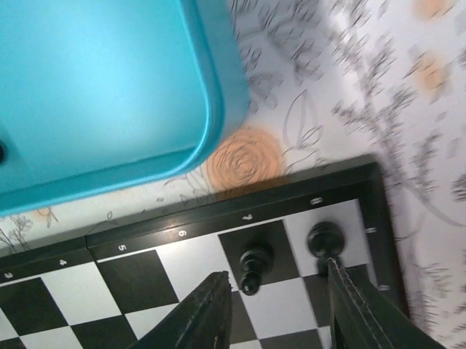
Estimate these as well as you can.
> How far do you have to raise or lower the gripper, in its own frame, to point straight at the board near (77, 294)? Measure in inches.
down: 2.0
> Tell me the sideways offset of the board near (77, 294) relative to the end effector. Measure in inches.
left: 4.2
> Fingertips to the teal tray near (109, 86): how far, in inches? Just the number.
4.6
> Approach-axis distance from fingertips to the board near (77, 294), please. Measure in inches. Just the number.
1.7
